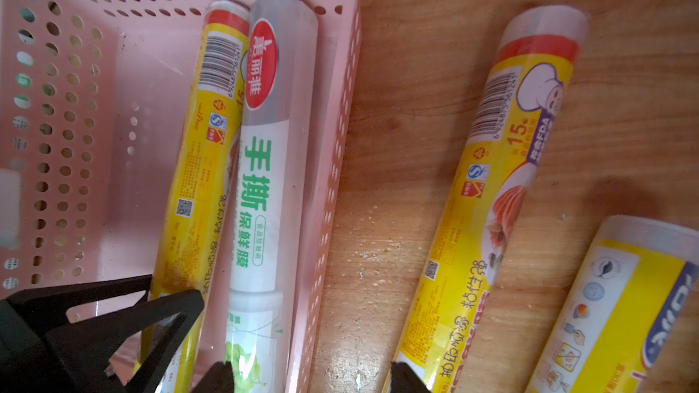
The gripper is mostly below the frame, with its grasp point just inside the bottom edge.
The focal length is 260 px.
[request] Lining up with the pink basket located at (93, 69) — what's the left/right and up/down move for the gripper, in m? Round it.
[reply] 0.20 metres to the left, 0.10 metres up
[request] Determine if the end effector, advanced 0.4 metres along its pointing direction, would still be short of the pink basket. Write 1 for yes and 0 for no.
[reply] 0
